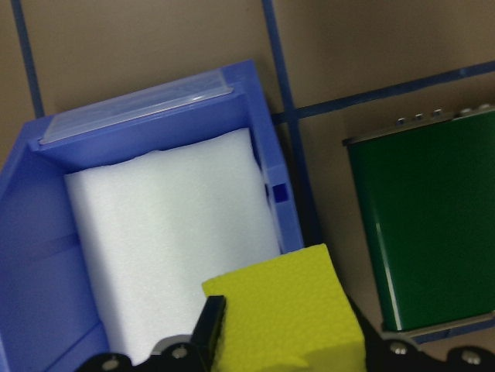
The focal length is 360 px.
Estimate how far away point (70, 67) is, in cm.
34.5
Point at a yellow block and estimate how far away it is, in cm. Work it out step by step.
Pixel: (290, 309)
Opposite edges: (225, 321), (350, 307)
Size in the image = sqrt((350 - 225)^2 + (321 - 307)^2) = 126 px
Physical size ≈ 4.6 cm
Depth = focal length * physical size / size in the image = 360 * 4.6 / 126 = 13.1 cm
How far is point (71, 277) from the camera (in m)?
0.304
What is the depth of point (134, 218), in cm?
31.9
